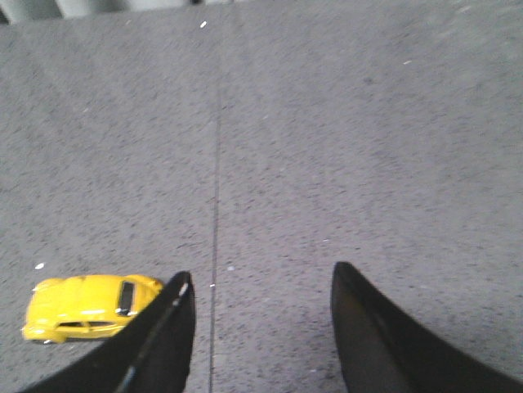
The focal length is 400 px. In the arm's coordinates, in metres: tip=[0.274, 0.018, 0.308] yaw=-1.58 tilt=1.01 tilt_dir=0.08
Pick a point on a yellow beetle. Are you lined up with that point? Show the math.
Yellow beetle: at (82, 306)
Spot straight below the gripper: below the image
Error right in the image ≈ -0.157 m
Error up in the image ≈ 0.064 m
Image right, in the arm's axes = (cos(yaw), sin(yaw)) = (cos(-1.58), sin(-1.58)) = (-0.009, -1.000)
Image up, in the arm's axes = (-sin(yaw), cos(yaw)) = (1.000, -0.009)
Move = error right × image right + error up × image up = -0.157 × (-0.009, -1.000) + 0.064 × (1.000, -0.009) = (0.065, 0.156) m
Goal = tip + move = (0.274, 0.018) + (0.065, 0.156) = (0.339, 0.174) m
Distance to move = √(0.065² + 0.156²) = 0.169 m
Lined up (within 0.02 m)? 0.169 ≥ 0.02, so no
